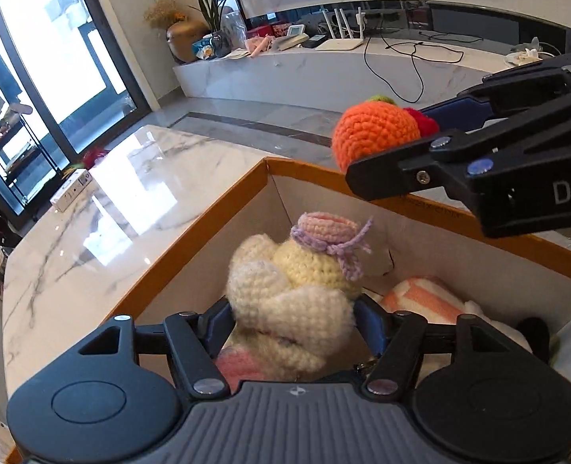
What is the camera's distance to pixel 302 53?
1140 mm

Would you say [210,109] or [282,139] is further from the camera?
[210,109]

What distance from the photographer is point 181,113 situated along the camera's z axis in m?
1.97

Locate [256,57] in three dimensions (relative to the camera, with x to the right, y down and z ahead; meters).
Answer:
(-0.159, -0.912, 1.352)

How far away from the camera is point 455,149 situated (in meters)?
0.07

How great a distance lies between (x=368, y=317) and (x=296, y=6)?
64.32 inches

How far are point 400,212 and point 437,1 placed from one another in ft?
3.85

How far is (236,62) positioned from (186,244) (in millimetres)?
1662

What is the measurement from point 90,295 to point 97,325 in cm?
5.8

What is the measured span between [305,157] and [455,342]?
1072mm

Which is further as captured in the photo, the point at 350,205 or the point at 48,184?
the point at 48,184

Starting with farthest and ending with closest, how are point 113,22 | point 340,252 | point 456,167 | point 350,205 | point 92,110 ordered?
point 92,110 > point 113,22 > point 350,205 > point 340,252 > point 456,167

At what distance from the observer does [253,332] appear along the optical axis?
0.395 feet

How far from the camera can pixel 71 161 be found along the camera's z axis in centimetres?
199.8

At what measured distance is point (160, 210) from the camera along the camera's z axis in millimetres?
393

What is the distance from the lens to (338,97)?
1202mm

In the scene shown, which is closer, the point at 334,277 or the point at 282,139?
the point at 334,277

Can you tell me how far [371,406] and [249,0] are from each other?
195.9 centimetres

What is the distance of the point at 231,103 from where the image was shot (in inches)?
69.31

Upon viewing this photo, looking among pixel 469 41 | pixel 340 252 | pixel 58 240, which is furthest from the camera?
pixel 469 41

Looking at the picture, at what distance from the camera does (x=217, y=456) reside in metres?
0.04

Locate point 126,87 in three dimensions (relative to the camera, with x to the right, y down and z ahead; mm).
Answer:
(-1435, -1278, 2138)

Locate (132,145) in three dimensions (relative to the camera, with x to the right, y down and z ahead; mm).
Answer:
(-376, -211, 636)
